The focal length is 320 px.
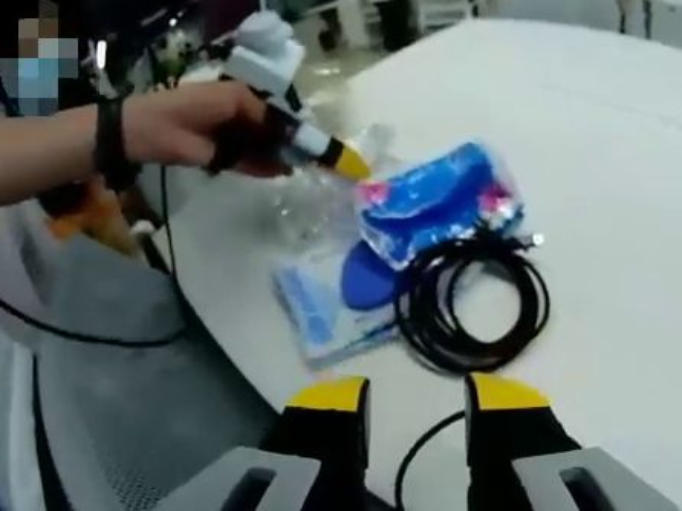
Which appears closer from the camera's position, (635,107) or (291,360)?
(291,360)

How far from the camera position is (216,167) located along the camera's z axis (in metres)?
0.277

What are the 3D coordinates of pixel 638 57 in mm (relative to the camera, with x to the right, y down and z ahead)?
(658, -460, 395)

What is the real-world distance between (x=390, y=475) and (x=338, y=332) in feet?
0.378

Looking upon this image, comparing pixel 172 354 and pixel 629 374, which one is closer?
pixel 629 374

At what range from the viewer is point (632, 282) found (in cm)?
17.8

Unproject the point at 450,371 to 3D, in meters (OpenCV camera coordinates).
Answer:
(0.072, 0.081, 0.204)

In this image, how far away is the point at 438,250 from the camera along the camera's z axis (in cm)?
25.4

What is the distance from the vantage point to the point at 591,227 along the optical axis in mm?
225

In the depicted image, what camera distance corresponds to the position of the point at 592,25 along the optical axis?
610 millimetres

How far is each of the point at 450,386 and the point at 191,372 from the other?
0.812 ft

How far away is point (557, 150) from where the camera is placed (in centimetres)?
30.0

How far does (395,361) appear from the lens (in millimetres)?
227

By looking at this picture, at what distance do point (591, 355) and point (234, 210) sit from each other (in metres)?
0.449

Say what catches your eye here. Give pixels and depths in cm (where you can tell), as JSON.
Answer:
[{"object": "flat pale blue pouch", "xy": [329, 303], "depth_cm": 27.4}, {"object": "cable coil", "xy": [476, 303]}, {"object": "bottle", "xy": [305, 204], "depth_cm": 39.4}]

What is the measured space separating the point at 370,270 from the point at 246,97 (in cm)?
18.1

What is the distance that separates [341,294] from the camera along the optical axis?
27.9cm

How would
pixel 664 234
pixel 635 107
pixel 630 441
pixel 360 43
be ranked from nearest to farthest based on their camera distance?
pixel 630 441
pixel 664 234
pixel 635 107
pixel 360 43
